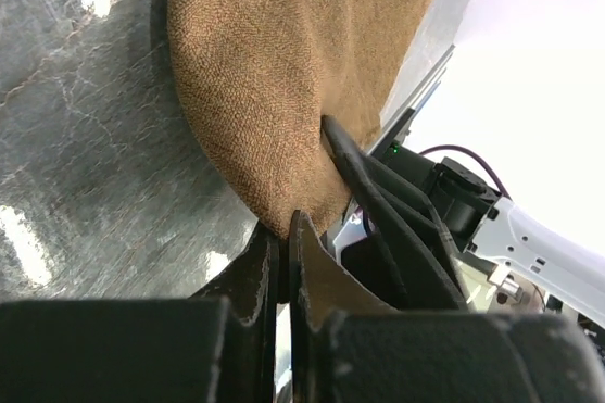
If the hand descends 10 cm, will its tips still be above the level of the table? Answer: No
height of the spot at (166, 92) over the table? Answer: 0.0 cm
